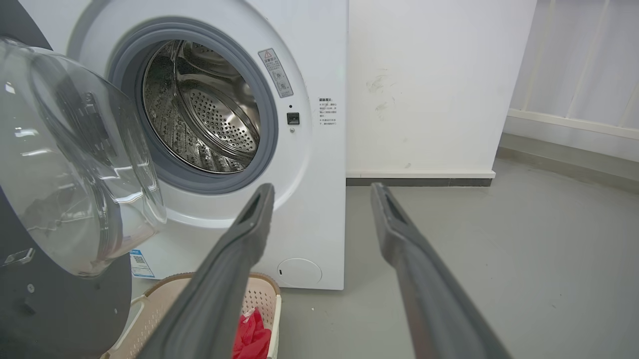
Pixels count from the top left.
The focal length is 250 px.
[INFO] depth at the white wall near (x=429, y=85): 941 mm
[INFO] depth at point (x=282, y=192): 533 mm
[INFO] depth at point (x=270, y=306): 568 mm
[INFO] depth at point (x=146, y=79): 529 mm
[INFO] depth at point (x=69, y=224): 238 mm
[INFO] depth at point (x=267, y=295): 559 mm
